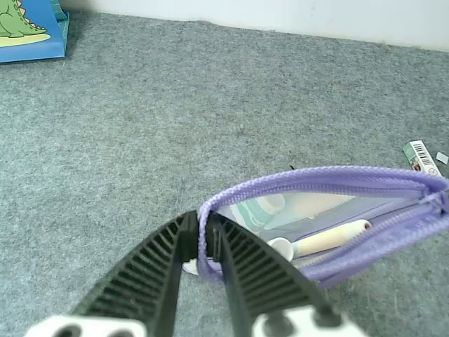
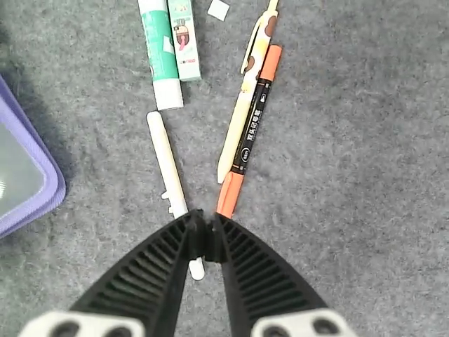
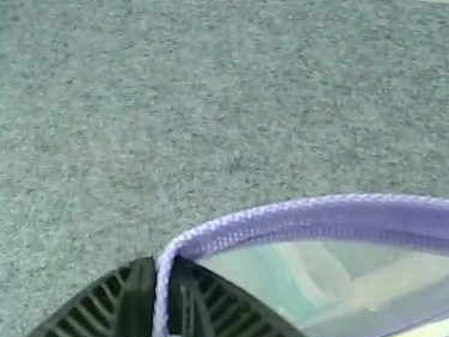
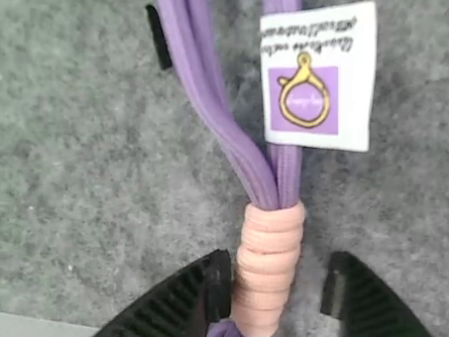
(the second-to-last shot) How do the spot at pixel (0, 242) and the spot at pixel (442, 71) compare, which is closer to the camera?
the spot at pixel (0, 242)
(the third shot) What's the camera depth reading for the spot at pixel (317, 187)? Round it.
0.39m
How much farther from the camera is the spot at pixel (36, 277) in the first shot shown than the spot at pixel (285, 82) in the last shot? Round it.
0.20m
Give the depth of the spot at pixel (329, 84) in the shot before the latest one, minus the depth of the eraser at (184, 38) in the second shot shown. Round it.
0.21m
